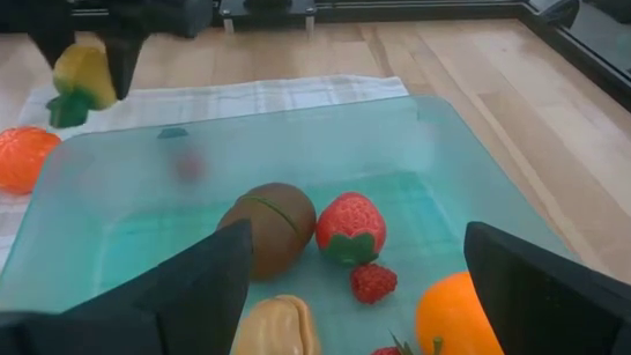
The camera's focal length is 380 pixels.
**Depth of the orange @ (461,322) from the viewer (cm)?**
Estimated at 17.3 centimetres.

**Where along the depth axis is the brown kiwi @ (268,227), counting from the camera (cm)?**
It's about 21.4 centimetres away.

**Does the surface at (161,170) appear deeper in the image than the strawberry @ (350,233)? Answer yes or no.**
Yes.

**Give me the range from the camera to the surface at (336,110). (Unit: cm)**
26.9 centimetres.

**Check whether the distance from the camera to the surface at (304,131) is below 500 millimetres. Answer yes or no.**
Yes.

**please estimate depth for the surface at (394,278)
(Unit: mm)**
I'd say 223 millimetres.

